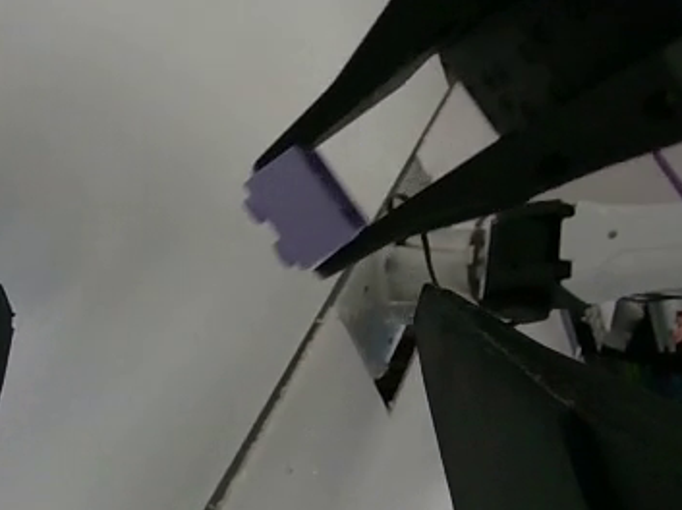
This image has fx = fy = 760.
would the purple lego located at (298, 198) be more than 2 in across no
